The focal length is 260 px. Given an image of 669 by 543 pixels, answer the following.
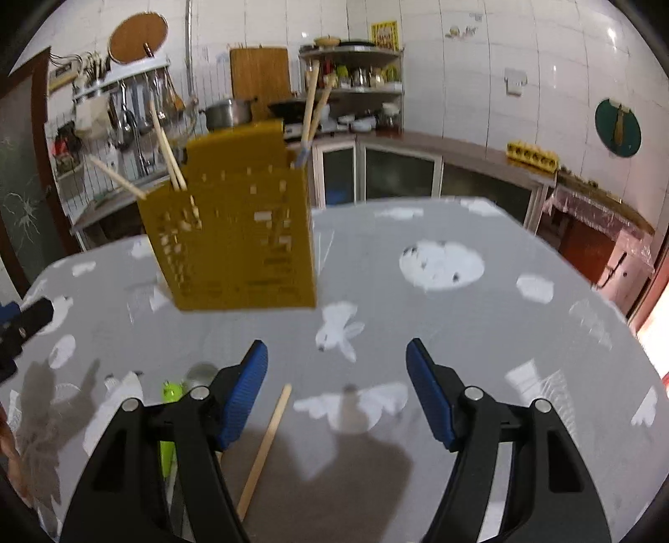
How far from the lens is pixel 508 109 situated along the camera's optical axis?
1043mm

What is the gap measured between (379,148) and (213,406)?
145.4cm

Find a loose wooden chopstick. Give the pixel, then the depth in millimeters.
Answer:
[264,451], 132 millimeters

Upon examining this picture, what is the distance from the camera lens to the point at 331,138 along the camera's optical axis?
1255 mm

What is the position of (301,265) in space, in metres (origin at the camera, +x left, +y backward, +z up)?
(0.029, -0.217, 0.007)

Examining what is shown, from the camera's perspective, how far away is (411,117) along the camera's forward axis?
1576 mm

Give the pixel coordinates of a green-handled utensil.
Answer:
[167,457]

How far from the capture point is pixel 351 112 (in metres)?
1.778

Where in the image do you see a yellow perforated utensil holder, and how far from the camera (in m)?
(238,238), 0.198 m

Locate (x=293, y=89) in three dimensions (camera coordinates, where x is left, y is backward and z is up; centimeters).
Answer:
(29.7, -147.2, 131.5)

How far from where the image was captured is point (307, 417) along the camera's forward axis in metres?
0.156

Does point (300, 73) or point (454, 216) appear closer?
point (454, 216)

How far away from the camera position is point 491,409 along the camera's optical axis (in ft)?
0.203

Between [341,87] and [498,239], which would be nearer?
[498,239]

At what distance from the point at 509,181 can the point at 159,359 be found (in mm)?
1206

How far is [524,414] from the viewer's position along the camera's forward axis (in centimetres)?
6.1

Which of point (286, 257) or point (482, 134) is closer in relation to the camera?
point (286, 257)

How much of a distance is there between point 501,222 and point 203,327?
47.3 cm

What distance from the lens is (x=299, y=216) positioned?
192 mm

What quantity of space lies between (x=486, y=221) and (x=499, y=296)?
0.661 feet
